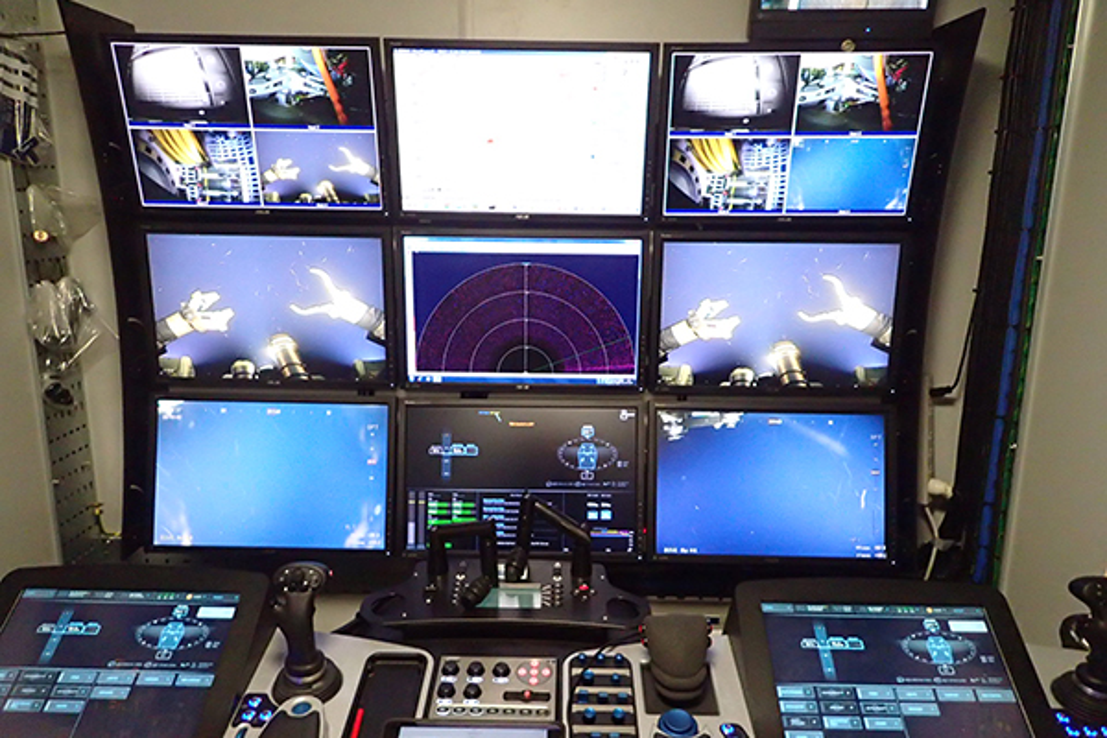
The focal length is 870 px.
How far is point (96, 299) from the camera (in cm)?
190.8
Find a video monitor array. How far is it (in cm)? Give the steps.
Pixel: (521, 292)
Edges: (122, 286), (925, 297)
Size in the image = √((925 − 122)² + (297 − 286)²) = 803 px
Real size ≈ 164.9 cm
Distance from the camera = focal length × real size / size in the image = 870 × 164.9 / 803 = 178.7 cm
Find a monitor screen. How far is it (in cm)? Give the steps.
Pixel: (251, 124)
Edges: (124, 107), (379, 142)
Size in the image = √((379 − 124)² + (142 − 107)²) = 257 px
Real size ≈ 49.9 cm
Distance from the camera = focal length × real size / size in the image = 870 × 49.9 / 257 = 168.9 cm
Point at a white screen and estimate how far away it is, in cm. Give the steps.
Pixel: (523, 130)
Edges: (397, 128), (644, 133)
Size in the image = √((644 − 397)² + (133 − 128)²) = 247 px
Real size ≈ 47.9 cm
Distance from the camera = focal length × real size / size in the image = 870 × 47.9 / 247 = 168.7 cm
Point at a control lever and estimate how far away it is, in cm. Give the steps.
Pixel: (301, 633)
Edges: (296, 561), (307, 694)
Size in the image = √((307 − 296)² + (694 − 561)²) = 133 px
Real size ≈ 20.1 cm
Distance from the camera = focal length × real size / size in the image = 870 × 20.1 / 133 = 131.5 cm
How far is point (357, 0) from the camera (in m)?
1.76
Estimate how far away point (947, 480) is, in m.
1.94
